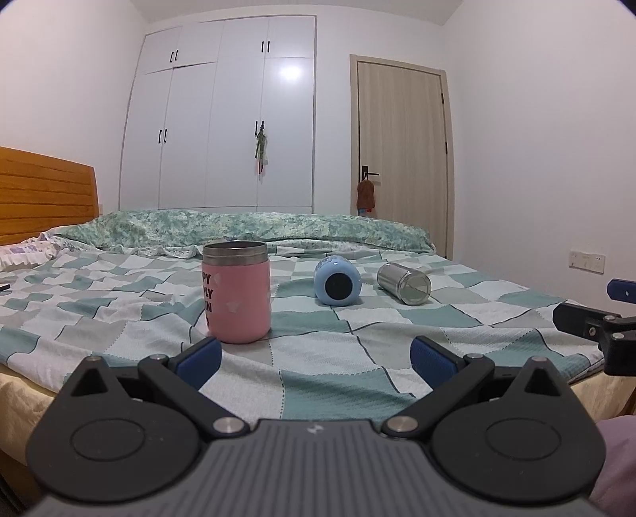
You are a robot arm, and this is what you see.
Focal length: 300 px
### is the pink cup at pixel (237, 292) nearer to camera compared to the bed at pixel (318, 382)
No.

### Can you measure the bed at pixel (318, 382) to the spot at (461, 86)? I need it in metres. A rough figure will do. Digits only.
2.8

### Is distance camera to the spot at (217, 177) smaller than 1 m?
No.

### camera-to-spot at (395, 148) minus camera-to-spot at (544, 388)? I need it in metres. A rough figure will do. Digits only.
2.2

### distance the pink cup at pixel (237, 292) and the spot at (446, 79)
I need it in metres. A rough figure will do. Digits only.
2.9

### How far are the spot at (544, 388) and the spot at (395, 148) from each other? I need it in metres. A rough figure will do. Digits only.
2.5

### Of the spot at (446, 79) and the spot at (124, 85), which has the smaller depth?
spot at (124, 85)

### What's the camera's distance to the spot at (461, 86)? I need it in metres. A rough figure will do. Digits only.
2.0

